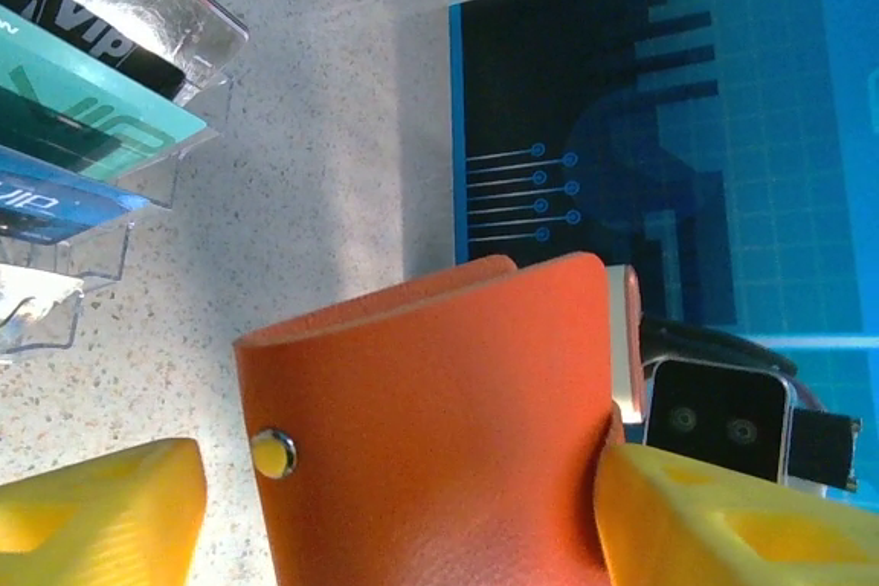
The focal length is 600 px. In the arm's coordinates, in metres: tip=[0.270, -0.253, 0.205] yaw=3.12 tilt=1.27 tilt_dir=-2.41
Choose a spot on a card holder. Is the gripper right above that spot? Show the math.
Card holder: at (437, 425)
Where the gripper would land: (398, 473)
Error right in the image ≈ -0.008 m, ignoring height (the point only appears right of the landing spot because of the viewpoint)
Error up in the image ≈ 0.008 m
Image right, in the arm's axes = (cos(yaw), sin(yaw)) = (cos(3.12), sin(3.12)) = (-1.000, 0.022)
Image up, in the arm's axes = (-sin(yaw), cos(yaw)) = (-0.022, -1.000)
Move = error right * image right + error up * image up = -0.008 * (-1.000, 0.022) + 0.008 * (-0.022, -1.000) = (0.008, -0.008) m
New position = tip + move = (0.270, -0.253) + (0.008, -0.008) = (0.278, -0.261) m
Length of the move = sqrt(0.008^2 + (-0.008)^2) = 0.011 m
Lined up (within 0.02 m)? 0.011 < 0.02, so yes
